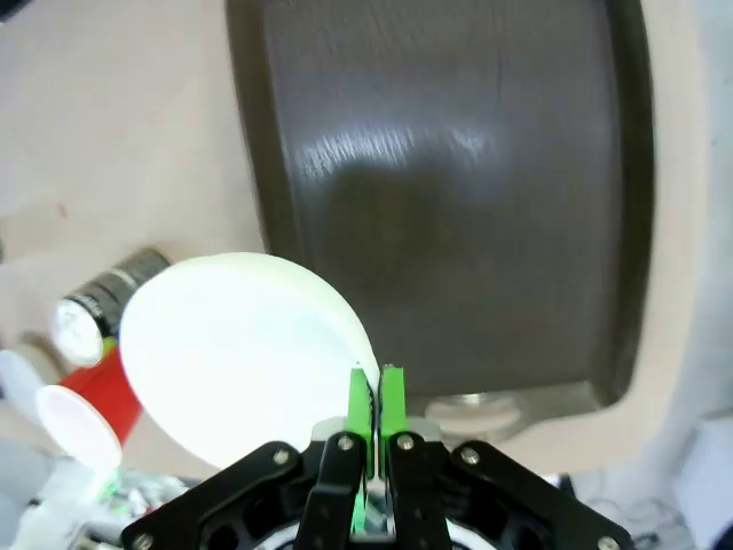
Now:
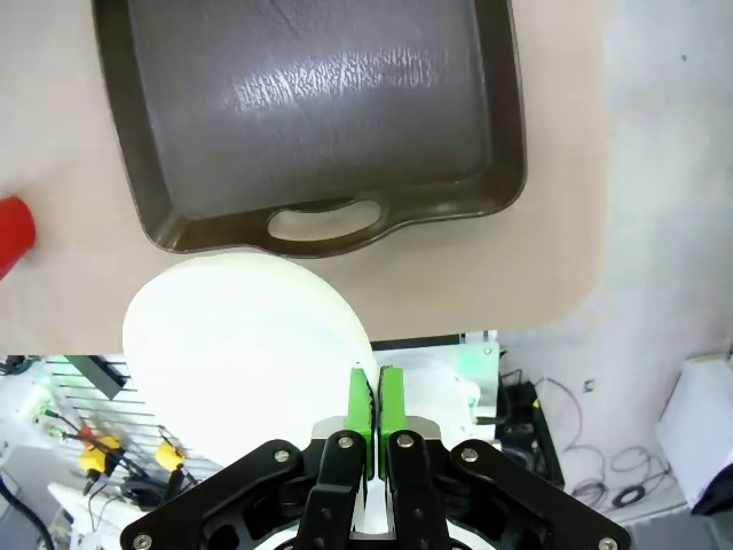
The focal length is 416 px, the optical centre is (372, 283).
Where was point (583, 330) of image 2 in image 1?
hidden
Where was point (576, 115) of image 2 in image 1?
[671, 326]
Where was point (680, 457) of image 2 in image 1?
[693, 508]
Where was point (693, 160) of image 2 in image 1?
[718, 238]
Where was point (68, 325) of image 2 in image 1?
[185, 456]
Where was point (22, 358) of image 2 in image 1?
hidden
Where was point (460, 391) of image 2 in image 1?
hidden
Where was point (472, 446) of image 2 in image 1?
on the gripper
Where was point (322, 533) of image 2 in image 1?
on the gripper
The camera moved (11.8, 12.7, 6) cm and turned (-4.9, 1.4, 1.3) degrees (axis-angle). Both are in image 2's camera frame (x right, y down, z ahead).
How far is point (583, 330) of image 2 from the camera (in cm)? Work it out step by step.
Match in image 1: hidden, so can't triangulate
Depth ≈ 140.4 cm
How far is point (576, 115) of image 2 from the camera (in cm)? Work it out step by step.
Match in image 1: (671, 326)
Lens distortion: too large to triangulate
Depth ≈ 25.8 cm
